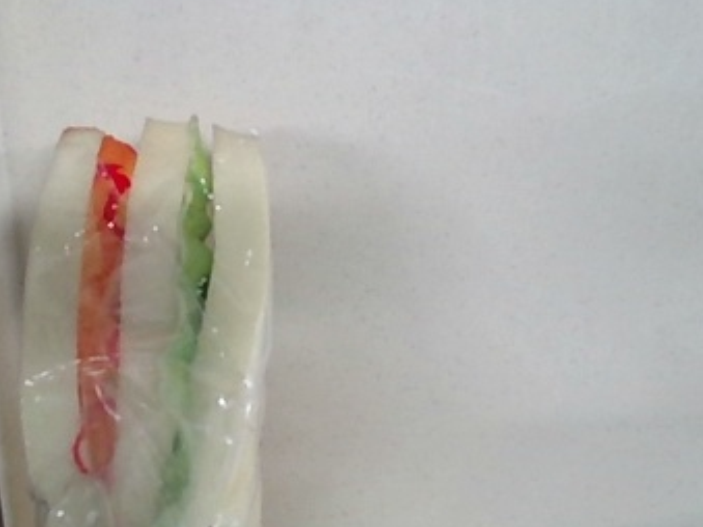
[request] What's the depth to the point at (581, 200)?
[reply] Around 22.9 cm
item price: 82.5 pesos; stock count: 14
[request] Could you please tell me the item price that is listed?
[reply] 82.5 pesos
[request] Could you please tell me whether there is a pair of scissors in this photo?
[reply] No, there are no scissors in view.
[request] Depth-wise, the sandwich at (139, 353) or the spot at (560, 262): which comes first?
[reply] The sandwich at (139, 353)
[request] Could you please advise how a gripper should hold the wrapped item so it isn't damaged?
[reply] Gently, without squeezing it.
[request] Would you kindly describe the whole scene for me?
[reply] What looks like a sandwich in clear plastic wrap lies on the left side of a plain, pale surface. It has white bread-like layers with an orange-red filling and a green filling between them. The rest of the surface is empty.
